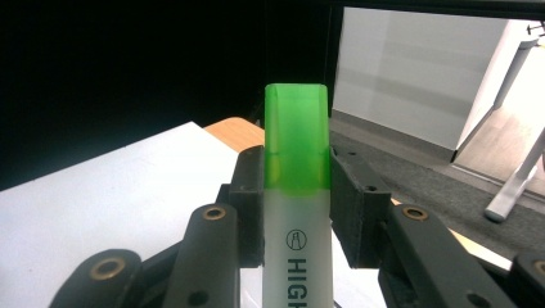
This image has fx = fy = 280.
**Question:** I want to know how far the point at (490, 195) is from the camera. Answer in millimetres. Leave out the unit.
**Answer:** 1307

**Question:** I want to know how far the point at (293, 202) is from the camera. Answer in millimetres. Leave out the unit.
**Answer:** 85

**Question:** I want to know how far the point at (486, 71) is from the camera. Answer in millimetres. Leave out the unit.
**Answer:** 1266

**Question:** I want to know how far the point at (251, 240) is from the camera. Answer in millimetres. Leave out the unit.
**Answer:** 72

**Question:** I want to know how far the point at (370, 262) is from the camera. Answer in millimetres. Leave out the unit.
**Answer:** 73

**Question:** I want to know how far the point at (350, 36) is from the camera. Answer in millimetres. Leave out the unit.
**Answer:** 1668

